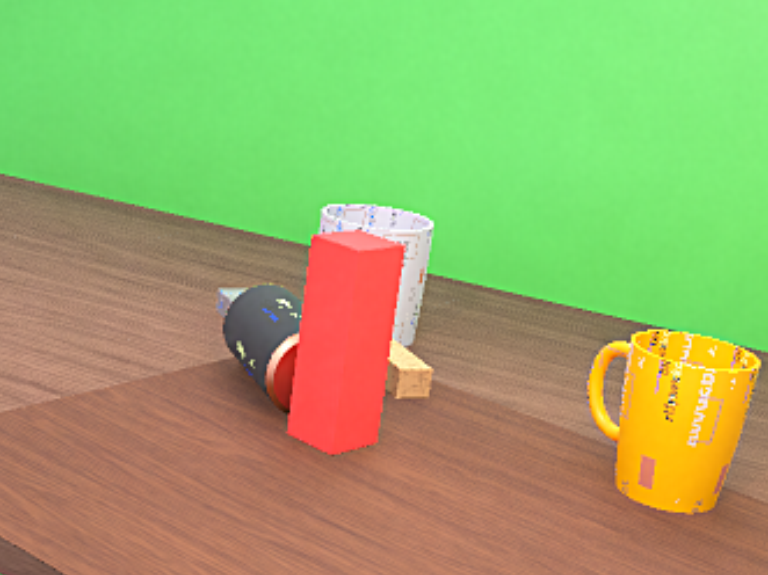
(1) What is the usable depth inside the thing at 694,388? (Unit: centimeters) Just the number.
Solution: 9.6
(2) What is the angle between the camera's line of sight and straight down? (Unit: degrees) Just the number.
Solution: 75
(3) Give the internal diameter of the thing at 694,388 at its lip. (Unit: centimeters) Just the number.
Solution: 7.7
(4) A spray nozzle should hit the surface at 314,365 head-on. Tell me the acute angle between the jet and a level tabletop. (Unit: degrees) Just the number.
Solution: 0
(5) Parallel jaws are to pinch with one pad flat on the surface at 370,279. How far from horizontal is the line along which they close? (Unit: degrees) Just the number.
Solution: 0
